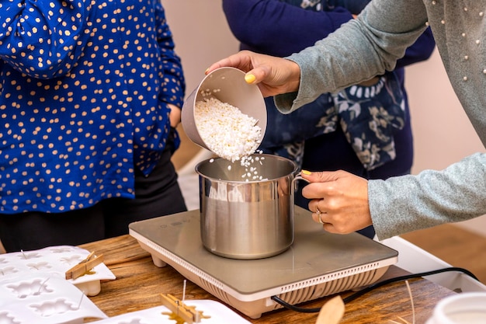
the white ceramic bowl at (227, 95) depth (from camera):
154 centimetres
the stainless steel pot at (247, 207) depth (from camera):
136 centimetres
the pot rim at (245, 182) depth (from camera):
135 centimetres
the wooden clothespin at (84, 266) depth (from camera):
137 centimetres
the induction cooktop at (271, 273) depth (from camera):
133 centimetres
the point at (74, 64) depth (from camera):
168 centimetres
